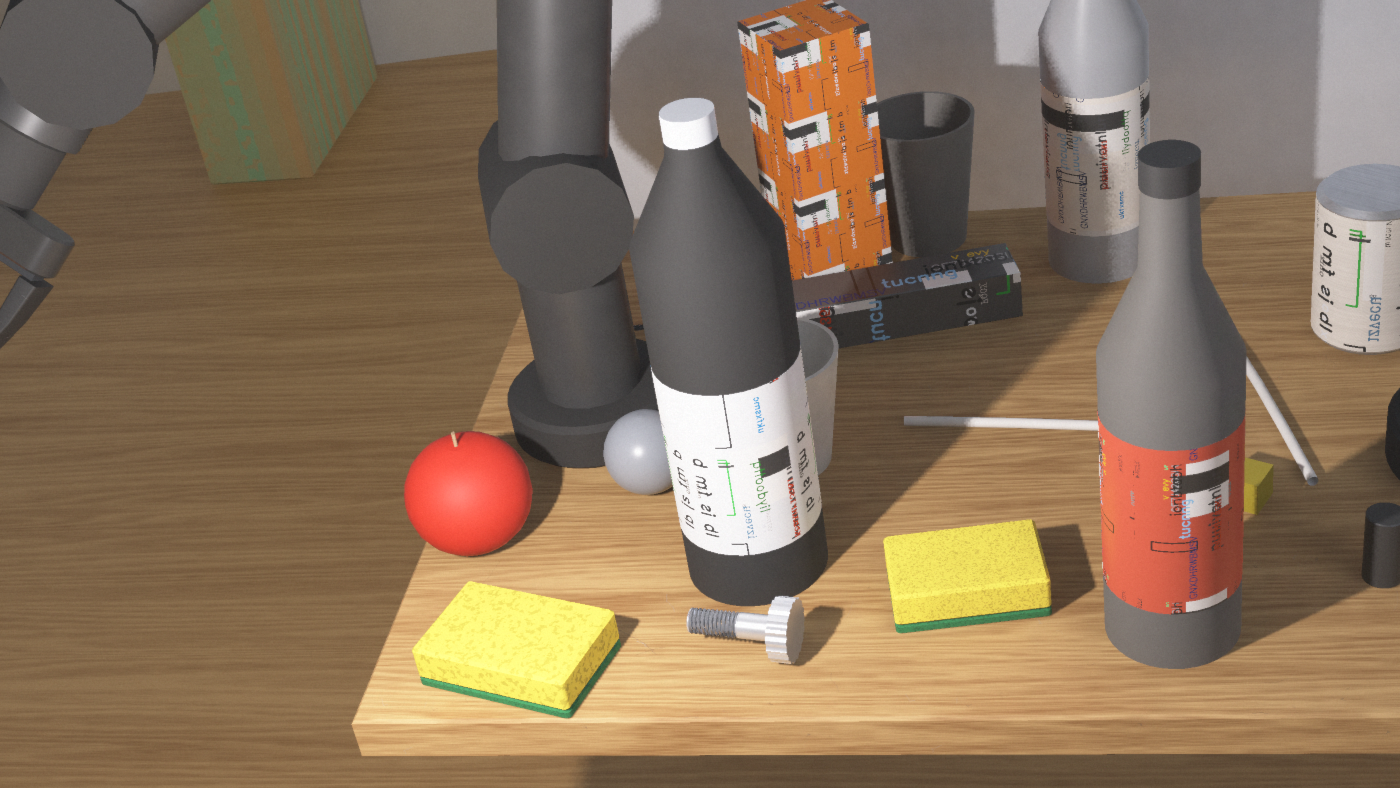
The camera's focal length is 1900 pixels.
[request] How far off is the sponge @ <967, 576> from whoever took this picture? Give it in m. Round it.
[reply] Estimated at 1.1 m.
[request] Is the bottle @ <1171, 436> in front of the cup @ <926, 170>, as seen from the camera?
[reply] Yep.
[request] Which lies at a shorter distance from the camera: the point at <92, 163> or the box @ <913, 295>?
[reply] The box @ <913, 295> is in front.
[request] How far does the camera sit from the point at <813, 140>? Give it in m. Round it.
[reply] The camera is 1.4 m from the point at <813, 140>.
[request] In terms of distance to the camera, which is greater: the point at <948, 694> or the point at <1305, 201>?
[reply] I think the point at <1305, 201>.
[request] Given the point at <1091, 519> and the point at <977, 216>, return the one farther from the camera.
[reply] The point at <977, 216> is the farther one.
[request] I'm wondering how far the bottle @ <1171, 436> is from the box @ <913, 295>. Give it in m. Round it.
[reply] approx 0.4 m
